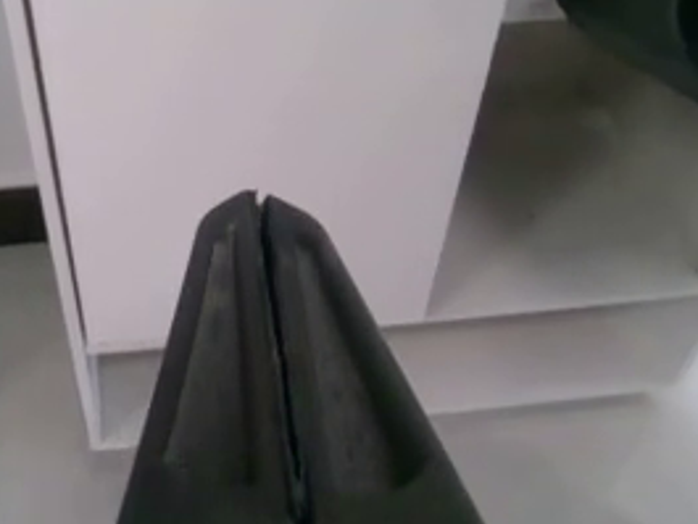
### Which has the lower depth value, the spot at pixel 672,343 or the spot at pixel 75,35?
the spot at pixel 75,35

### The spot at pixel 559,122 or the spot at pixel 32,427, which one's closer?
the spot at pixel 32,427

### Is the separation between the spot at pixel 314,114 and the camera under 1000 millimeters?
yes

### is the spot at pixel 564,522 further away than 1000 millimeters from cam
no

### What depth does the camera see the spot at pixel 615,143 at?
708 millimeters

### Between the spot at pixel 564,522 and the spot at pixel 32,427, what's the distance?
391 millimeters

